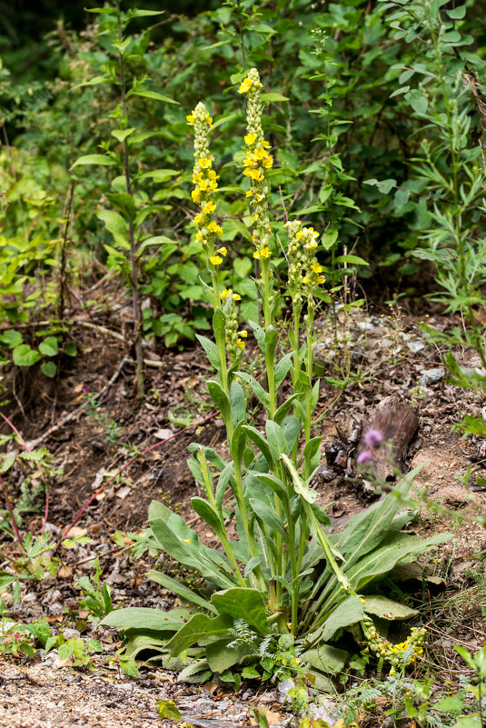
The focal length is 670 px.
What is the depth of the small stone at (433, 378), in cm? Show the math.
Endpoints: (418, 381), (444, 372)
Physical span ≈ 13.6 cm
Span in the image = √((444 - 418)² + (381 - 372)²) = 28 px
Distance = focal length × physical span / span in the image = 670 × 13.6 / 28 = 325.4 cm
